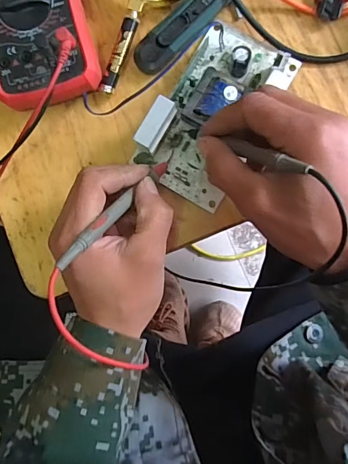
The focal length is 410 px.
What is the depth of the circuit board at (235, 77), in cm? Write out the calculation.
Endpoints: (254, 39), (166, 188)
True size ≈ 14.1 cm
Size in pixels = √((254 − 166)² + (188 − 39)²) = 173 px
Distance = focal length × true size ÷ size in pixels = 410 × 14.1 ÷ 173 = 33.4 cm
